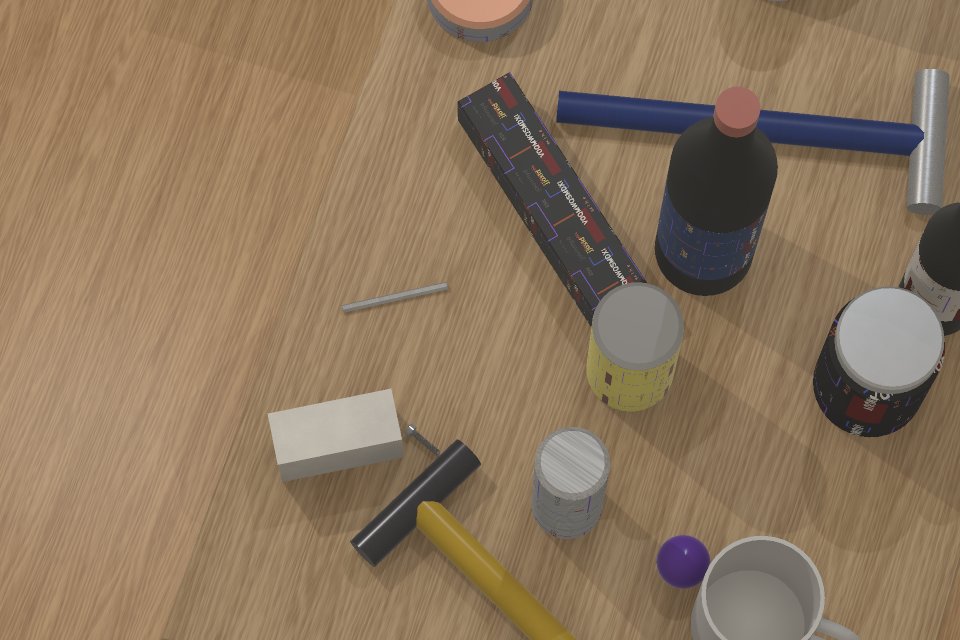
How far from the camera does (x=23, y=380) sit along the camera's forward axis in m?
3.015

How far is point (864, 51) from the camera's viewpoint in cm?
229.4

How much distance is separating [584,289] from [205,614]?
371 millimetres

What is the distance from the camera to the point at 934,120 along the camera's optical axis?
2.249 metres

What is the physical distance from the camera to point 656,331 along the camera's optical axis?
210.0 centimetres

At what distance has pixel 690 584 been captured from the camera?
2144mm

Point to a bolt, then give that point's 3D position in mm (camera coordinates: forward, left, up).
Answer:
[420, 439], at (2195, 45, -89)

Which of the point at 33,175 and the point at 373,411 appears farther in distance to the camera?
the point at 33,175

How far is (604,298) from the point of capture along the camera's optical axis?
6.921 ft

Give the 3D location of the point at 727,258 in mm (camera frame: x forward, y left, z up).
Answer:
(2152, -182, 45)

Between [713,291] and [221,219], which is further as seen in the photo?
[221,219]

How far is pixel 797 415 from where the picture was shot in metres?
2.208

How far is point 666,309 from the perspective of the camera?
2.105 m

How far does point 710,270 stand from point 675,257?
2.8 cm

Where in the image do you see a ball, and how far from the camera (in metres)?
[683,561], 2.136 metres

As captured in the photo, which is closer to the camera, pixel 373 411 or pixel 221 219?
pixel 373 411

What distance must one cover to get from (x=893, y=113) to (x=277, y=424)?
542mm

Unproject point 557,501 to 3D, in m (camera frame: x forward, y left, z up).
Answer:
(2.070, -0.055, -0.128)

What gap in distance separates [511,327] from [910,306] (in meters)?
0.313
